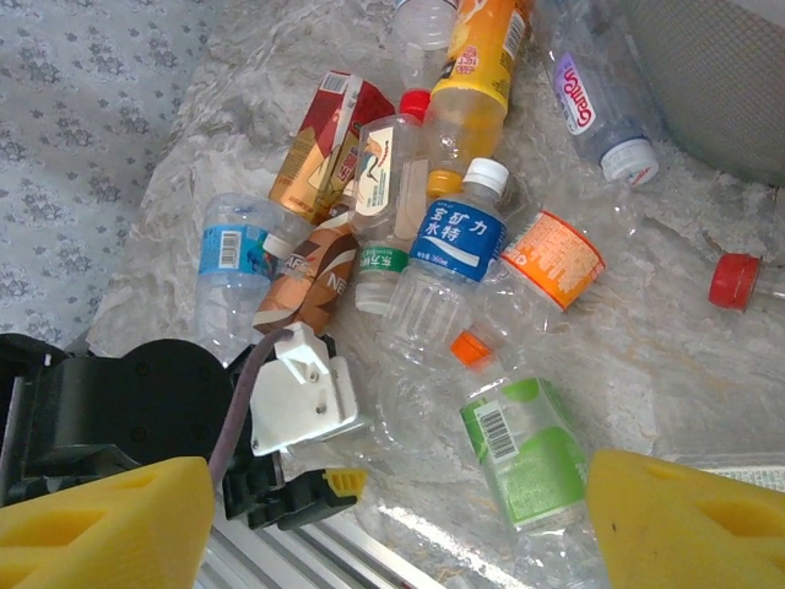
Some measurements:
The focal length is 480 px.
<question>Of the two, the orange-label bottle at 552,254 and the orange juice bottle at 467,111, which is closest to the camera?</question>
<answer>the orange-label bottle</answer>
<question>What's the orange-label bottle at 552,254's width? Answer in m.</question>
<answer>0.054 m</answer>
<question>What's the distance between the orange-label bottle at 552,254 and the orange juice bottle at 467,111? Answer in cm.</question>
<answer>14.2 cm</answer>
